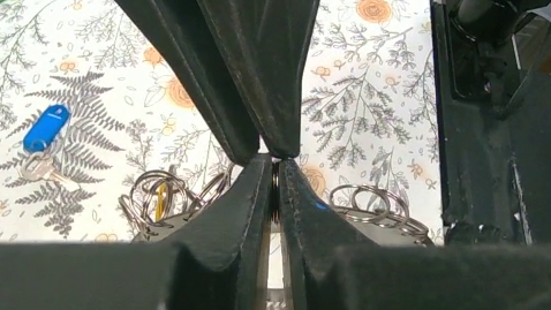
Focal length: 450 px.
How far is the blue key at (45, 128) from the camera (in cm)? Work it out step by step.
Real size: about 4.8 cm
Edges: (29, 151), (62, 106)
Size in the image = sqrt((62 - 29)^2 + (151 - 106)^2) = 56 px
Distance = focal length * real size / size in the image = 450 * 4.8 / 56 = 38.6 cm
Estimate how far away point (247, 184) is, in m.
0.11
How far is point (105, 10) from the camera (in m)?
0.47
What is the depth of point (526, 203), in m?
0.39
